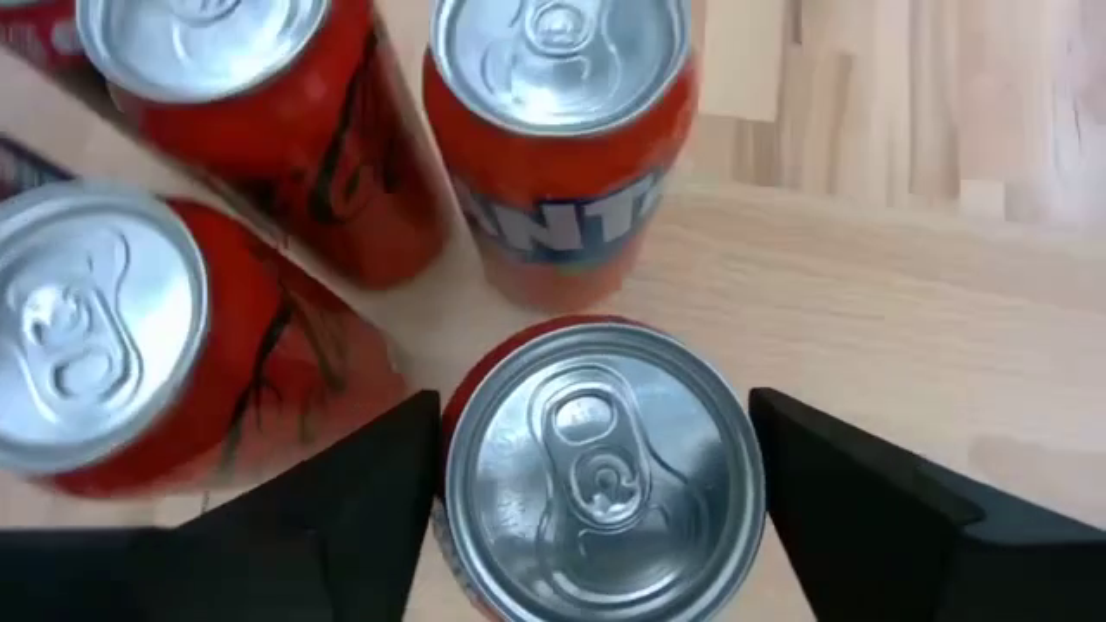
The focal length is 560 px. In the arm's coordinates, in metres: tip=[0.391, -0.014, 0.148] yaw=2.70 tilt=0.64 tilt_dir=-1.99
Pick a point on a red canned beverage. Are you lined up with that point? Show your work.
Red canned beverage: at (194, 368)
Going straight down, the gripper lands at: (602, 410)
Gap right in the image: about -0.075 m
Gap up in the image: about 0.007 m
Image right, in the arm's axes = (cos(yaw), sin(yaw)) = (cos(2.70), sin(2.70)) = (-0.904, 0.427)
Image up, in the arm's axes = (-sin(yaw), cos(yaw)) = (-0.427, -0.904)
Move = gap right * image right + gap up * image up = -0.075 * (-0.904, 0.427) + 0.007 * (-0.427, -0.904) = (0.065, -0.038) m
Target = tip + move = (0.391, -0.014) + (0.065, -0.038) = (0.456, -0.052) m
Distance to move = sqrt(0.065^2 + (-0.038)^2) = 0.075 m
Lined up (within 0.02 m)? 0.075 >= 0.02, so no
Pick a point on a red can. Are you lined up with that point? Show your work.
Red can: at (44, 33)
Going straight down, the gripper lands at: (602, 410)
Gap right in the image: about -0.177 m
Gap up in the image: about 0.128 m
Image right, in the arm's axes = (cos(yaw), sin(yaw)) = (cos(2.70), sin(2.70)) = (-0.904, 0.427)
Image up, in the arm's axes = (-sin(yaw), cos(yaw)) = (-0.427, -0.904)
Move = gap right * image right + gap up * image up = -0.177 * (-0.904, 0.427) + 0.128 * (-0.427, -0.904) = (0.105, -0.191) m
Target = tip + move = (0.391, -0.014) + (0.105, -0.191) = (0.496, -0.205) m
Distance to move = sqrt(0.105^2 + (-0.191)^2) = 0.218 m
Lined up (within 0.02 m)? 0.218 >= 0.02, so no
